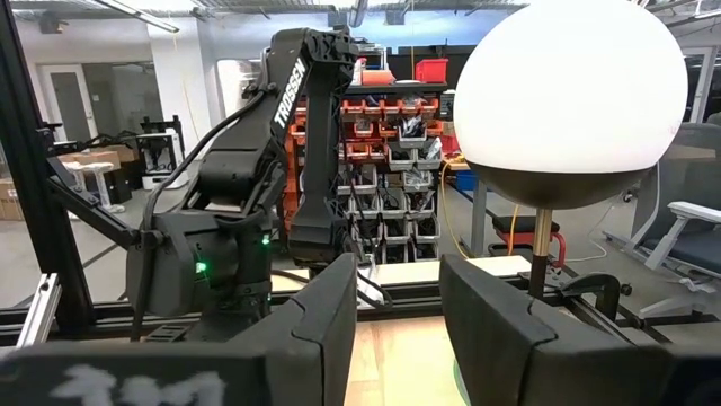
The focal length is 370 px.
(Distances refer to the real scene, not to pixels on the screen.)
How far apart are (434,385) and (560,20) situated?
1.263ft

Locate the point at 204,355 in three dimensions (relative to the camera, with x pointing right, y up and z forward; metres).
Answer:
(-0.015, -0.014, 0.034)

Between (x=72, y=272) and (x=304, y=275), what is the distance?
34.2 cm

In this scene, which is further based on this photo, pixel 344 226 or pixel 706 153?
pixel 706 153

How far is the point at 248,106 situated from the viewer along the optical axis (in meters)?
0.359

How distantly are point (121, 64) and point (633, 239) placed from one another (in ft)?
18.970

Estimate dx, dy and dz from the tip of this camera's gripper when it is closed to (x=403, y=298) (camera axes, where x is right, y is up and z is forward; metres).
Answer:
(0.056, -0.129, 0.464)

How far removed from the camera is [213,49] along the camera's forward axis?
16.283 ft

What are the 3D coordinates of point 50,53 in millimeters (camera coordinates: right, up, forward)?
(-3915, 1894, 4515)

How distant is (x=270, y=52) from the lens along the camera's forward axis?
401mm

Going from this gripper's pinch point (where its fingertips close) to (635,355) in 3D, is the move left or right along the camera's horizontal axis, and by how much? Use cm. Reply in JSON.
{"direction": "right", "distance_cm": 1.9}

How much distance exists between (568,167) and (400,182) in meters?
1.867

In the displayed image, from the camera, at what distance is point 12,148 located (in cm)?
43.1

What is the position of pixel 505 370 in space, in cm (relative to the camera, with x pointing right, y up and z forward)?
(2.6, -3.0, 6.6)

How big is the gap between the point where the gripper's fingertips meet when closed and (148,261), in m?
0.221

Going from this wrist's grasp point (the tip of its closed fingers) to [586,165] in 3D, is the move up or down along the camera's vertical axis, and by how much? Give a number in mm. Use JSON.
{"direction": "up", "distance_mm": 50}

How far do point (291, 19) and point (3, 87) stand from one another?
5228 mm

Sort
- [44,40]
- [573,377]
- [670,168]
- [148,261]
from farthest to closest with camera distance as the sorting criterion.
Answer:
1. [44,40]
2. [670,168]
3. [148,261]
4. [573,377]

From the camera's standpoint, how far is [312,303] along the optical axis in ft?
0.235

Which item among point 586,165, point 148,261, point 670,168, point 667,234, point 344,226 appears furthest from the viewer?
point 670,168

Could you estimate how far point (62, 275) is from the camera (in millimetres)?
483

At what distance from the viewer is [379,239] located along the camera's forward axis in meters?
2.186

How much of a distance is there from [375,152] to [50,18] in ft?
16.321

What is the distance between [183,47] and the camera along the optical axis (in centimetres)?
486.5

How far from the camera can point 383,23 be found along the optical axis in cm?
462.2

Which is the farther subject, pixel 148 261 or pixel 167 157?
pixel 167 157

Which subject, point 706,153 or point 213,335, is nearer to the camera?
point 213,335
